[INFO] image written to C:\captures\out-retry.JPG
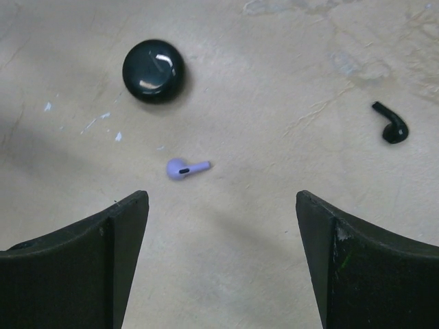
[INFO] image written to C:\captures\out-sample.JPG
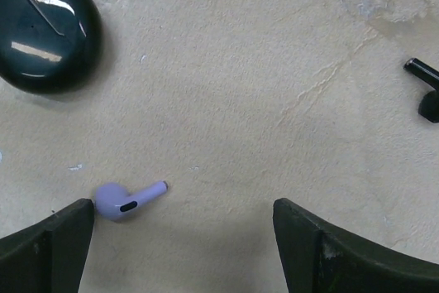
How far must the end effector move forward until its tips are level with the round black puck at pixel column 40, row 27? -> 4.0 centimeters
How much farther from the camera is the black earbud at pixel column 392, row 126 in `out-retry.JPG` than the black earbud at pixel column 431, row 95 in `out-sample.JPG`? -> 3.5 centimeters
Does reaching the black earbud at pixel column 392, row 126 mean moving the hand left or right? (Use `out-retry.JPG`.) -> Right
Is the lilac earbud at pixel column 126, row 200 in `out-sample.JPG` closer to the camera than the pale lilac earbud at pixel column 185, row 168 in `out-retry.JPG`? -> Yes
